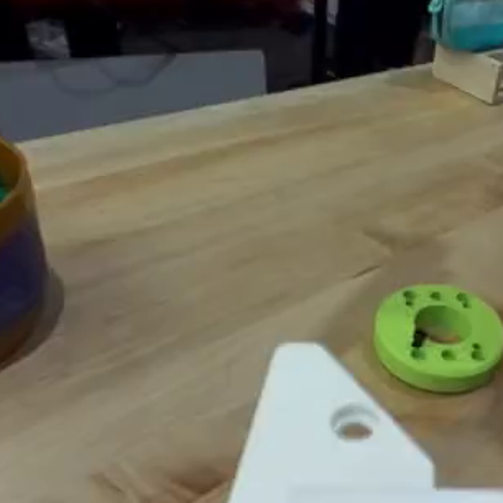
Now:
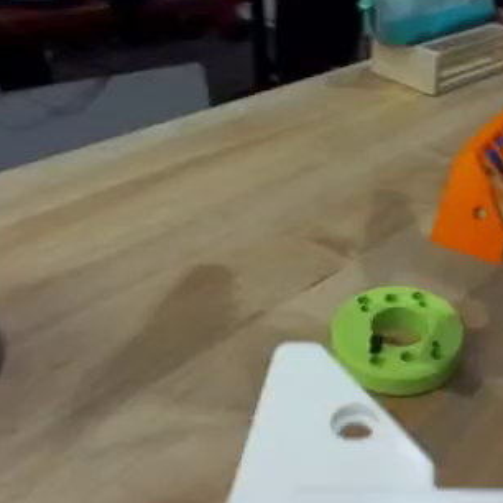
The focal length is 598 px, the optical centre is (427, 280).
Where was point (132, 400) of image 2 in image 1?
[179, 361]
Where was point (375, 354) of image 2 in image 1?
[417, 348]
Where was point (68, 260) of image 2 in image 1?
[129, 221]
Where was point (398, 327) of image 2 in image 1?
[441, 325]
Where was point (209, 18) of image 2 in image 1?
[276, 9]
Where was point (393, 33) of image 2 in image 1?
[459, 39]
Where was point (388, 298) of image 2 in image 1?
[433, 295]
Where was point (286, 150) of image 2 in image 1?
[345, 141]
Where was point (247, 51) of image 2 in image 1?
[306, 44]
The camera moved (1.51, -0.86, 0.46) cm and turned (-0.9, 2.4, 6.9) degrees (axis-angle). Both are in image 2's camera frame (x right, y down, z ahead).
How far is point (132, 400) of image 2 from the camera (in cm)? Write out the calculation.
Same point in image 1: (179, 361)
Lens distortion: small
Without the rotation = (179, 361) rotated by (0.9, -2.4, -6.9) degrees = (161, 384)
Parallax in x = 161 - 132 = 29 px
Pixels from centre = 161 - 427 = -266 px
Depth = (focal length * move right - pixels from centre * move ahead) / parallax = (598 * 1.51 - (-266) * 0.46) / 29 = (902.98 - (-122.36)) / 29 = 1025.34 / 29 = 35.4 cm
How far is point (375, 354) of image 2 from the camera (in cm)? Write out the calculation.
Same point in image 1: (417, 348)
Lens distortion: small
Without the rotation = (417, 348) rotated by (0.9, -2.4, -6.9) degrees = (400, 341)
Parallax in x = 400 - 375 = 25 px
Pixels from centre = 400 - 427 = -27 px
Depth = (focal length * move right - pixels from centre * move ahead) / parallax = (598 * 1.51 - (-27) * 0.46) / 25 = (902.98 - (-12.42)) / 25 = 915.4 / 25 = 36.6 cm
